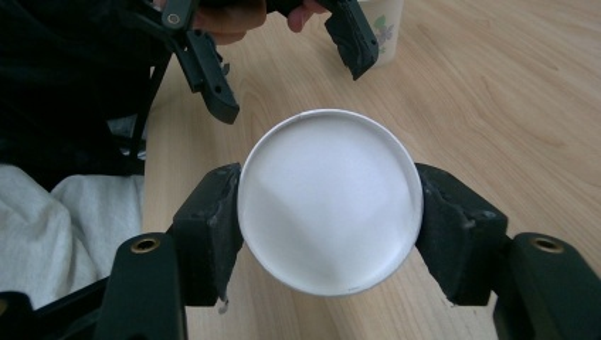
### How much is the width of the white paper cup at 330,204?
Approx. 5.1cm.

